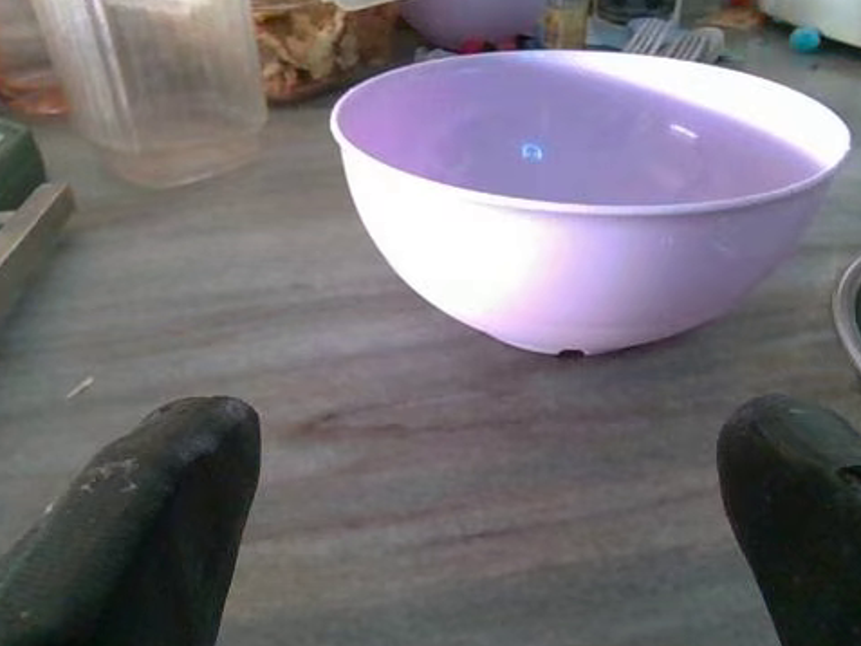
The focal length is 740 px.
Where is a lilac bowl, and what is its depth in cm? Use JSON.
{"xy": [612, 159], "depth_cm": 25.4}
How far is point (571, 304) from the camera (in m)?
0.175
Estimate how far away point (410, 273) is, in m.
0.195
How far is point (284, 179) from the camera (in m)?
0.304
